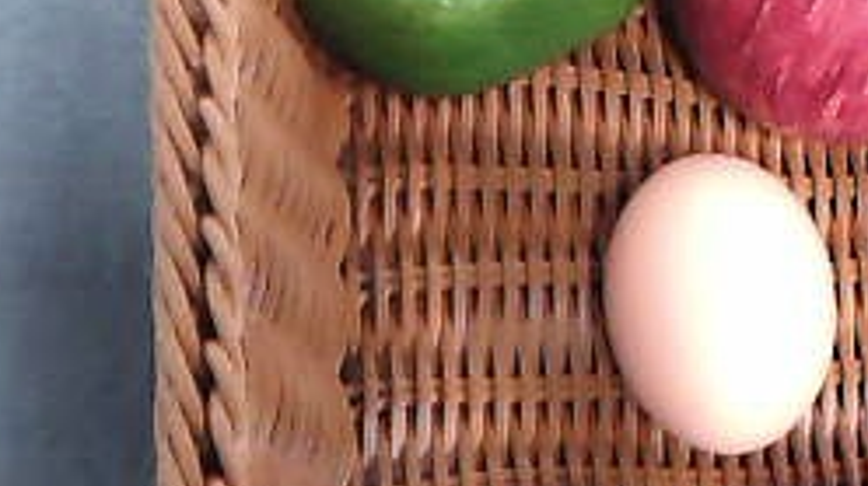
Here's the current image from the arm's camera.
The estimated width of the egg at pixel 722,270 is 0.043m.
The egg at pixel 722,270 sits 0.292m from the camera.
